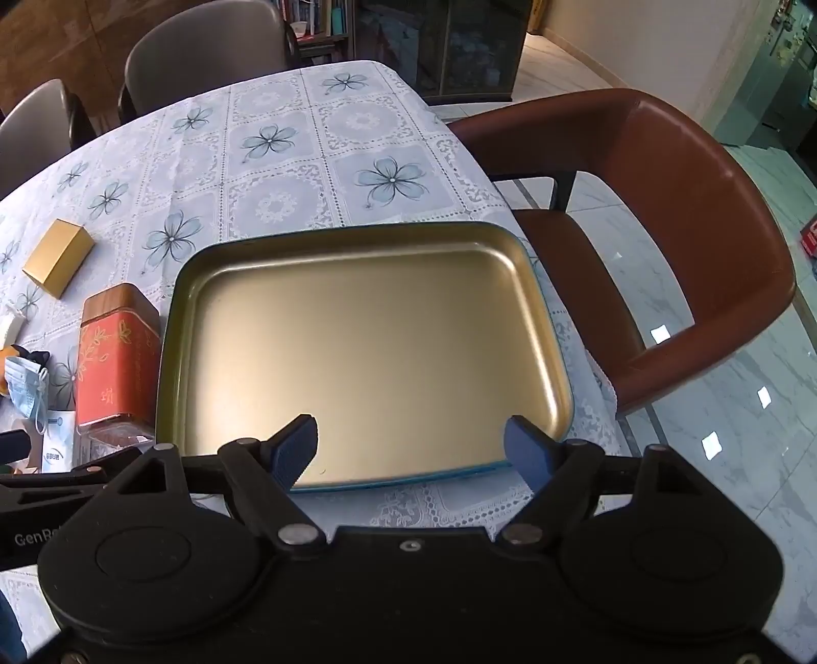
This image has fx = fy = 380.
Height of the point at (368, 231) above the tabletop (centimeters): 2.9
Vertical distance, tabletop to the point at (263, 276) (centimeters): 0.0
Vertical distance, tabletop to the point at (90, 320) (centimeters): 6.4
